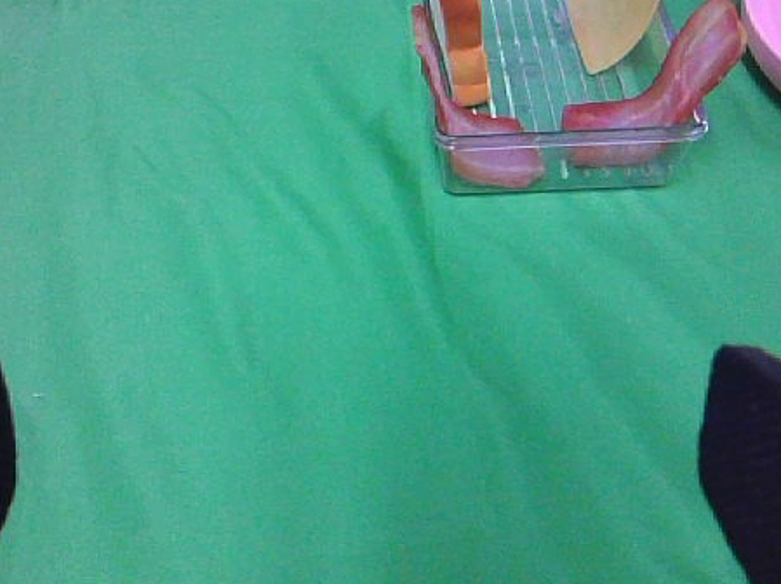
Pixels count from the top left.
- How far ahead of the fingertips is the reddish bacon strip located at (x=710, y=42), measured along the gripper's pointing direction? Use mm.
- 313 mm.
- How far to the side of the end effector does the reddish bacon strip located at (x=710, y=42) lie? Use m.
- 0.176 m to the right.
